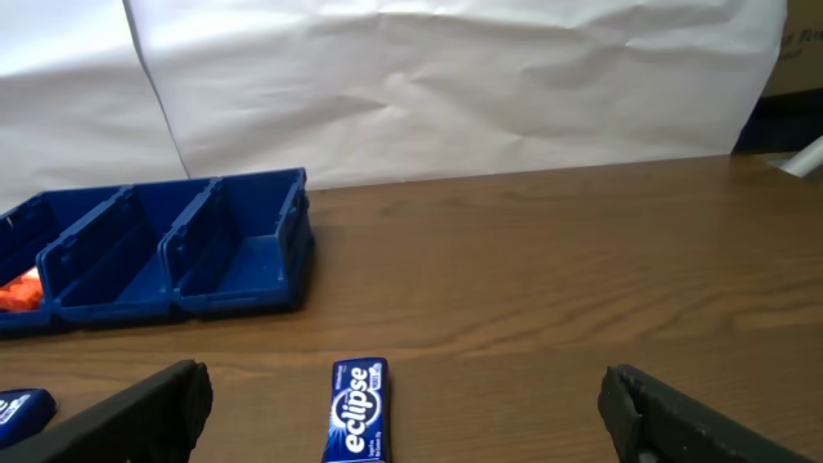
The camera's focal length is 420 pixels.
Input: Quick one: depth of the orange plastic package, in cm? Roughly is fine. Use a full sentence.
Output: The distance from the camera to the orange plastic package is 37 cm.
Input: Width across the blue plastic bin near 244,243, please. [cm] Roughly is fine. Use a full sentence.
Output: For the blue plastic bin near 244,243, the width is 14 cm.
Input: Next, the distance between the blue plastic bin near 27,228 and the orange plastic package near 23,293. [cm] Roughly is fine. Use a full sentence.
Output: Going straight from the blue plastic bin near 27,228 to the orange plastic package near 23,293 covers 10 cm.
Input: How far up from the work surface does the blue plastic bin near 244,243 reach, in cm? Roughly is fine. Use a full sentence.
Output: In this pose, the height of the blue plastic bin near 244,243 is 8 cm.
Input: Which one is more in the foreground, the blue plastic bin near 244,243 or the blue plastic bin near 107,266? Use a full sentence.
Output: Measured from the camera, the closer of the blue plastic bin near 244,243 and the blue plastic bin near 107,266 is the blue plastic bin near 107,266.
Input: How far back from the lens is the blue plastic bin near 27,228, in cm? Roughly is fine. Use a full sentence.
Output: As far as I can tell, the blue plastic bin near 27,228 is 43 cm from the camera.
